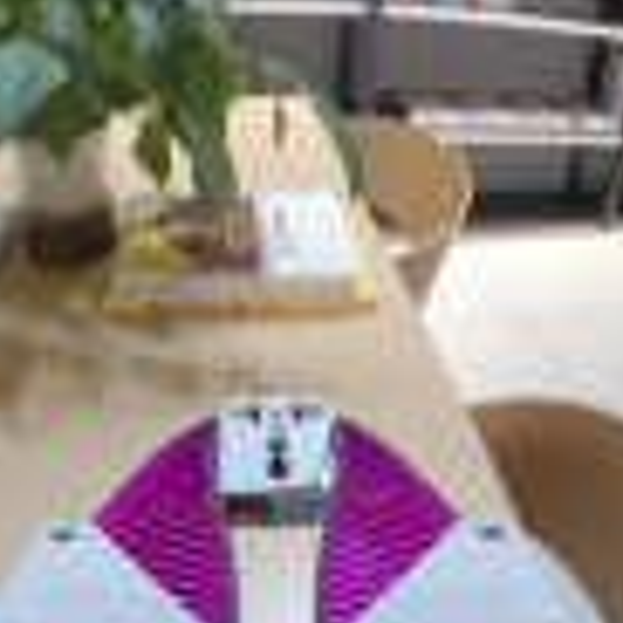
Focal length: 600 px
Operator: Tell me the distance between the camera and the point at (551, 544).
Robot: 0.48 m
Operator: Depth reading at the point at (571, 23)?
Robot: 1.77 m
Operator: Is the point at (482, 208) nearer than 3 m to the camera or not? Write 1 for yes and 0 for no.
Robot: 1
